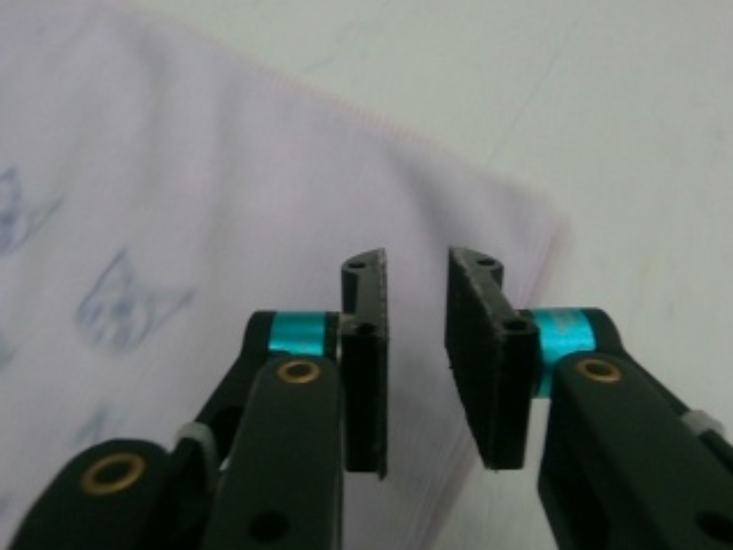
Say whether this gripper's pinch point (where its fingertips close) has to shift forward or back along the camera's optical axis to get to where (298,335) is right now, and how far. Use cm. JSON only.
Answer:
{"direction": "back", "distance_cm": 3.2}

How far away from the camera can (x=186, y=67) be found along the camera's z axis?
18.6cm

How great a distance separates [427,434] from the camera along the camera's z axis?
0.117 m

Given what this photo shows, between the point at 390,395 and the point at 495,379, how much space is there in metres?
0.049

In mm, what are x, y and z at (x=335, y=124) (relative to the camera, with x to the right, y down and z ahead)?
(-11, -51, 170)

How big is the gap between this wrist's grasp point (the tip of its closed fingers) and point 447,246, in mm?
39

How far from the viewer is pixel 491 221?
0.149 m

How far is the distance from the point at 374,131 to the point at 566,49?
0.087 meters

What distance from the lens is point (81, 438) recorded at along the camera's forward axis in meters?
0.117

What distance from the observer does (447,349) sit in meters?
0.126

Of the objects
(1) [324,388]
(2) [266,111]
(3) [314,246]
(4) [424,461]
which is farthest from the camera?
(2) [266,111]

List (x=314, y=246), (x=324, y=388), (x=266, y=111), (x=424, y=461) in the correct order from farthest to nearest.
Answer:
1. (x=266, y=111)
2. (x=314, y=246)
3. (x=424, y=461)
4. (x=324, y=388)

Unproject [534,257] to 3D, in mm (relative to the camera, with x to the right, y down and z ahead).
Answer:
(48, -5, 143)

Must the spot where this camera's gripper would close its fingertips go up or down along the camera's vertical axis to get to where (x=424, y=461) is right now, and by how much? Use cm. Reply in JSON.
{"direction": "down", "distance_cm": 3.6}

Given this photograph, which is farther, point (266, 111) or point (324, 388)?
point (266, 111)

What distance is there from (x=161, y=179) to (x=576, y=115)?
0.141m

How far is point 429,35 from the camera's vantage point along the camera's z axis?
0.643ft

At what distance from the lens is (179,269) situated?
14.1 centimetres

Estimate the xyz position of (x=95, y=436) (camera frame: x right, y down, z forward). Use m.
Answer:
(-0.064, 0.038, 0.117)

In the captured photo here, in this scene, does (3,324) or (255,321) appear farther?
(3,324)

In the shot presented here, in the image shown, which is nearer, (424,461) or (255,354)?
(255,354)

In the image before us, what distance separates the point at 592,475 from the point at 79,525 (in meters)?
0.056

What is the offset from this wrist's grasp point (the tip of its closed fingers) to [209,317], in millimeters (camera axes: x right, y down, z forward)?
(-51, 5, 21)

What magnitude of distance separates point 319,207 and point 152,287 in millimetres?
53

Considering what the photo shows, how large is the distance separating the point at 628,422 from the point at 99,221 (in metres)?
0.148

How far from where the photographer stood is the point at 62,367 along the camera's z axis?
126mm

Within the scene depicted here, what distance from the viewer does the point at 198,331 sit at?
131mm
